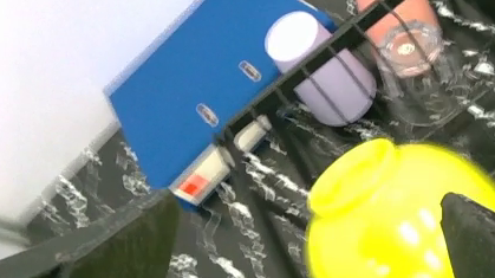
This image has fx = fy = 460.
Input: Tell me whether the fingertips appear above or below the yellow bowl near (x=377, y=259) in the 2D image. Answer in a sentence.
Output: The fingertips appear above the yellow bowl near (x=377, y=259) in the 2D image.
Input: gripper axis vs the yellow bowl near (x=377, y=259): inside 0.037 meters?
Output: No
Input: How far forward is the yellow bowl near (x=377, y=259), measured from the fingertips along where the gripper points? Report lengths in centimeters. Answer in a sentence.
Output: The forward distance from the fingertips along the gripper's axis to the yellow bowl near (x=377, y=259) is 0.9 centimeters.
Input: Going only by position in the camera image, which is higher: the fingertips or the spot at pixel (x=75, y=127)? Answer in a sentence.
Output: In the camera image, the spot at pixel (x=75, y=127) appears higher than the fingertips.
